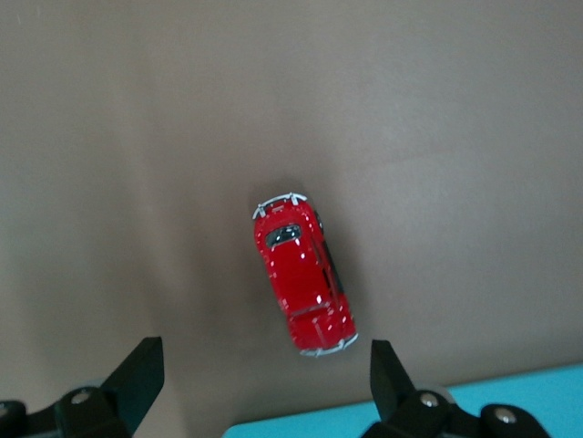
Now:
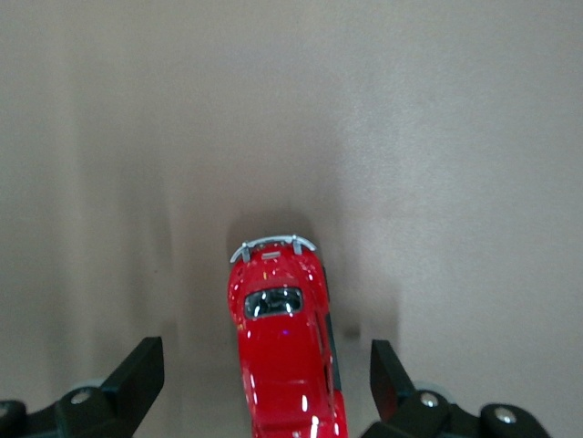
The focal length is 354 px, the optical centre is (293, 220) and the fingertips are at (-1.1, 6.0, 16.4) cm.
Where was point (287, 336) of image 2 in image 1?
[295, 255]
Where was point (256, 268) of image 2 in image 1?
[269, 218]
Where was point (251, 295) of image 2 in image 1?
[269, 234]
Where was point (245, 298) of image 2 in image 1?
[265, 237]
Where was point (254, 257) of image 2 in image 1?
[268, 213]
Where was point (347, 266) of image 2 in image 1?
[334, 210]
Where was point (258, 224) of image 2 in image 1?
[266, 191]
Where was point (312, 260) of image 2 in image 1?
[306, 206]
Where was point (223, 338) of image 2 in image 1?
[259, 272]
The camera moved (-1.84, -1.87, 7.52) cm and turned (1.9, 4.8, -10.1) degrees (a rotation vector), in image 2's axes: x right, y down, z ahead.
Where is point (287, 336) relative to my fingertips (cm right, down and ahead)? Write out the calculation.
Same point in image 1: (295, 255)
Lens distortion: small
Without the rotation = (295, 255) rotated by (-1.9, -4.8, 10.1) degrees = (258, 264)
Disparity in y = 264 - 336 = -72 px
Pixels from centre = 264 - 220 = 44 px
Depth = (focal length * move down - pixels from centre * move ahead) / disparity = (354 * (-1.87) - 44 * 7.52) / (-72) = (-661.98 - 330.88) / (-72) = -992.86 / (-72) = 13.8 cm
Right of the camera = (x - centre x) * depth / focal length = (287 - 293) * 13.8 / 354 = -0.2 cm
Down from the camera = (y - centre y) * depth / focal length = (336 - 220) * 13.8 / 354 = 4.5 cm
From the fingertips = (right, down, depth) - fingertips = (-0.2, 4.5, 13.8) - (-1.1, 6.0, 16.4) = (0.9, -1.5, -2.6) cm
Is that point where the fingertips would close? maybe
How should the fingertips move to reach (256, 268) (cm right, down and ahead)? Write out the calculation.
Same point in image 1: (269, 218)
Lens distortion: small
Without the rotation = (269, 218) rotated by (-1.9, -4.8, 10.1) degrees = (239, 223)
Disparity in y = 223 - 268 = -45 px
Pixels from centre = 223 - 220 = 3 px
Depth = (focal length * move down - pixels from centre * move ahead) / disparity = (354 * (-1.87) - 3 * 7.52) / (-45) = (-661.98 - 22.56) / (-45) = -684.54 / (-45) = 15.2 cm
Right of the camera = (x - centre x) * depth / focal length = (256 - 293) * 15.2 / 354 = -1.6 cm
Down from the camera = (y - centre y) * depth / focal length = (268 - 220) * 15.2 / 354 = 2.1 cm
From the fingertips = (right, down, depth) - fingertips = (-1.6, 2.1, 15.2) - (-1.1, 6.0, 16.4) = (-0.5, -3.9, -1.2) cm
Is that point where the fingertips would close? no
